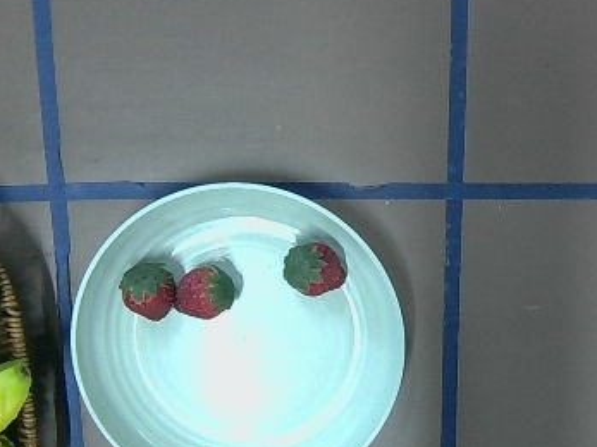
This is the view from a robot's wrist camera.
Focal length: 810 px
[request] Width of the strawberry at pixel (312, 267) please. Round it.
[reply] 0.03 m
